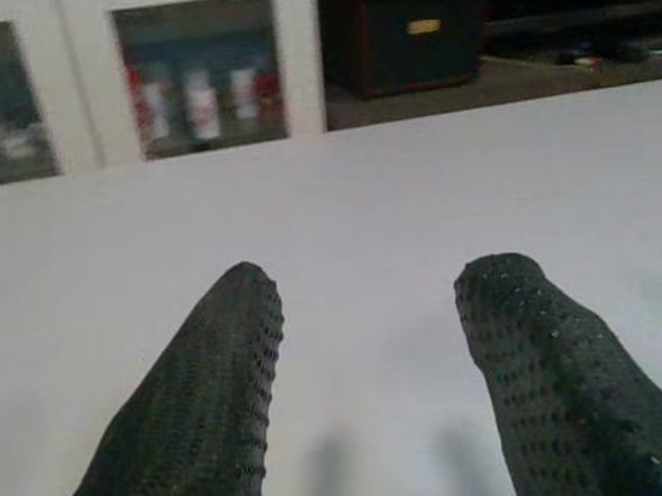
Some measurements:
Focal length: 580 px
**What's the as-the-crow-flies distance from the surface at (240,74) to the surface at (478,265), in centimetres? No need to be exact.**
89 centimetres.

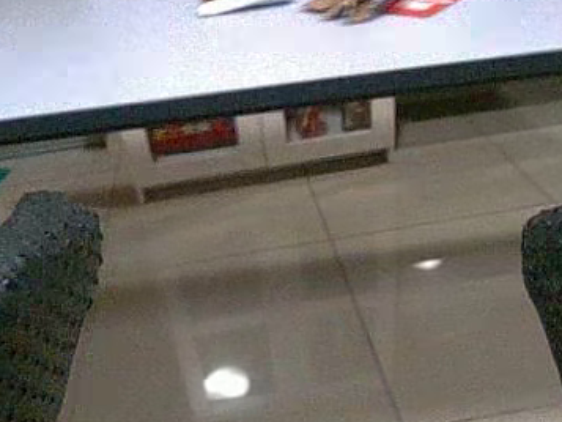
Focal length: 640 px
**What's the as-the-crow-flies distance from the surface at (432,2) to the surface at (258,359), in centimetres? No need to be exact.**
74 centimetres.

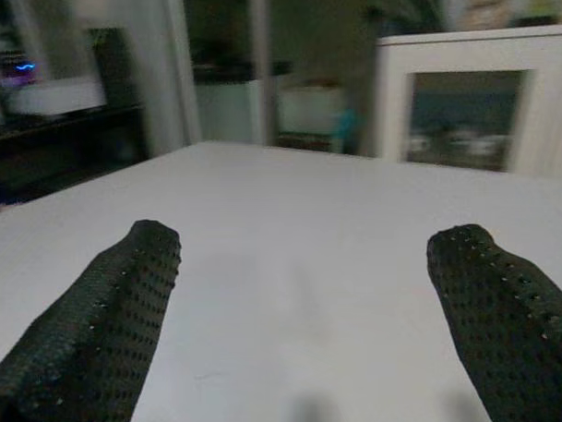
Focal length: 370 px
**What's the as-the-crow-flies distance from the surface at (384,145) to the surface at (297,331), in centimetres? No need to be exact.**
73 centimetres.

